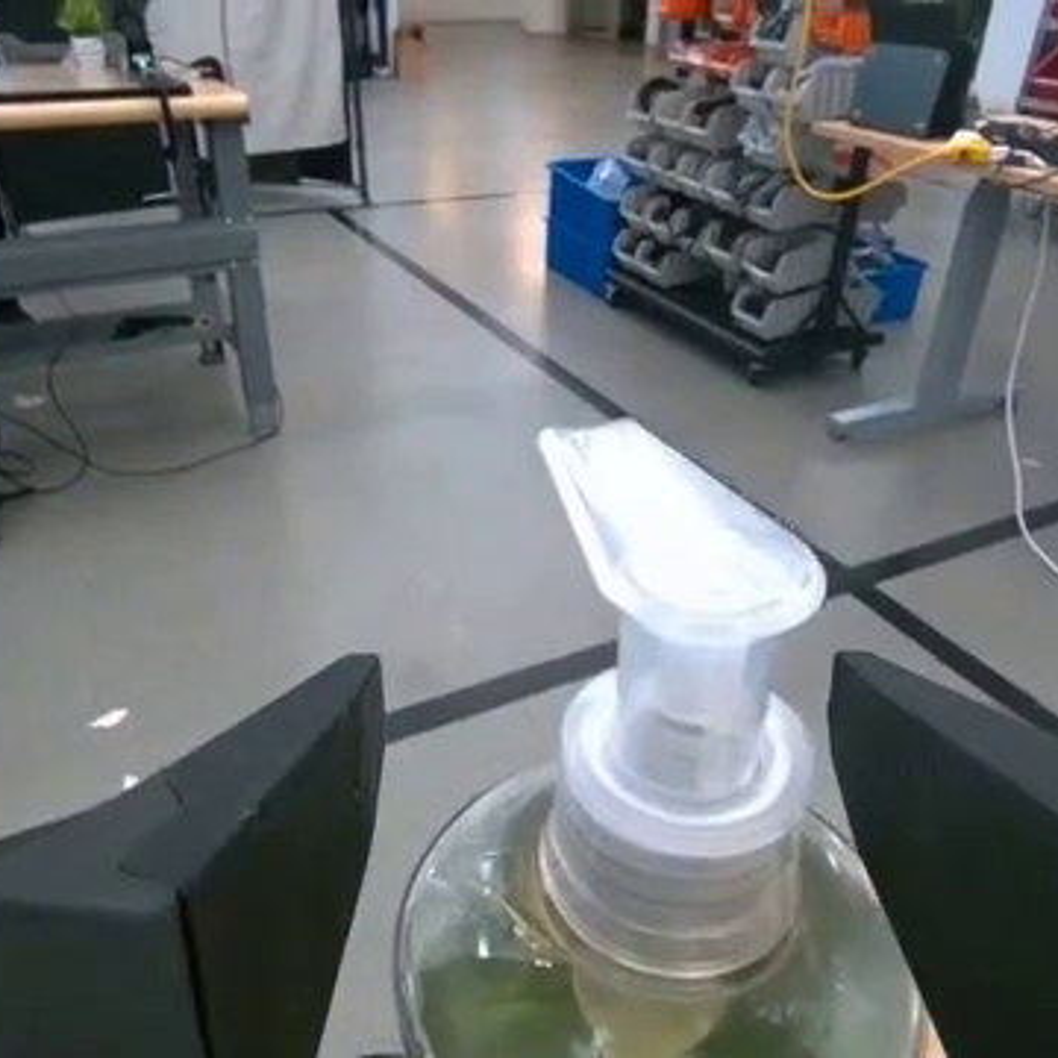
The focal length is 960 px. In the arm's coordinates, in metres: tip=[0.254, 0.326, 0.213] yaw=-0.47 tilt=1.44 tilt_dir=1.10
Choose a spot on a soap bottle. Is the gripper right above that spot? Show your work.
Soap bottle: pixel (648, 921)
Going straight down, the gripper lands at: (615, 703)
Offset right in the image ≈ 0.002 m
Offset up in the image ≈ -0.021 m
Image right, in the arm's axes = (cos(yaw), sin(yaw)) = (cos(-0.47), sin(-0.47)) = (0.892, -0.453)
Image up, in the arm's axes = (-sin(yaw), cos(yaw)) = (0.453, 0.892)
Move = offset right × image right + offset up × image up = 0.002 × (0.892, -0.453) + (-0.021) × (0.453, 0.892) = (-0.008, -0.020) m
New position = tip + move = (0.254, 0.326) + (-0.008, -0.020) = (0.246, 0.306) m
Length of the move = √((-0.008)² + (-0.020)²) = 0.022 m
Lined up (within 0.02 m)? 0.022 ≥ 0.02, so no
